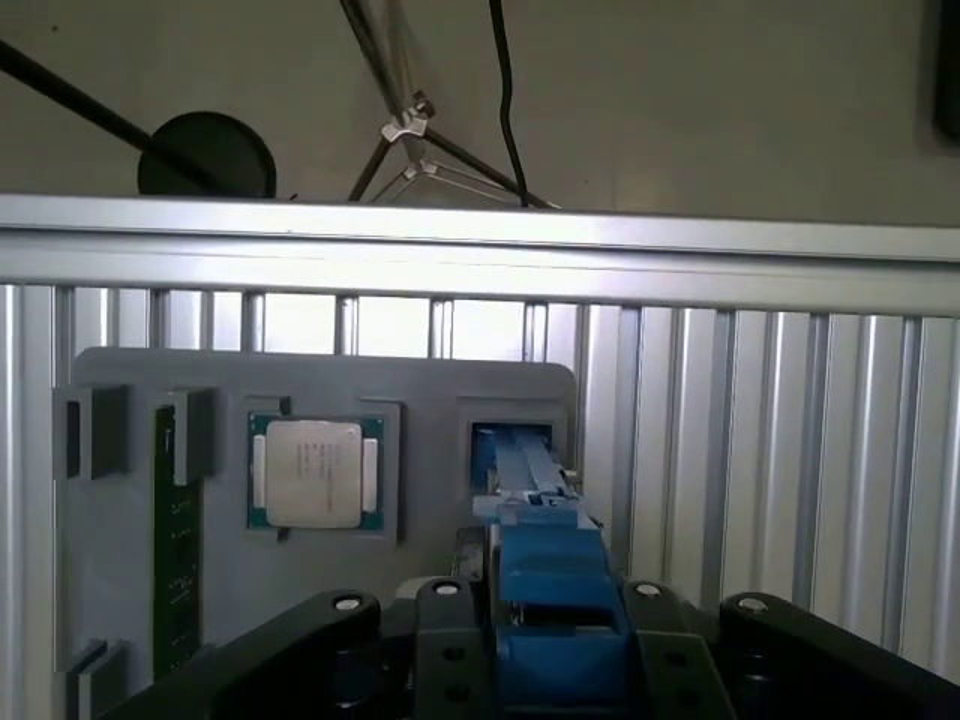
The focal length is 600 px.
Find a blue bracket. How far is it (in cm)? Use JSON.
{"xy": [561, 626], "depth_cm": 10.3}
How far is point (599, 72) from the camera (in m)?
1.05
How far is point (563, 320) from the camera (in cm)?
25.0
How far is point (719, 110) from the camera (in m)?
1.05
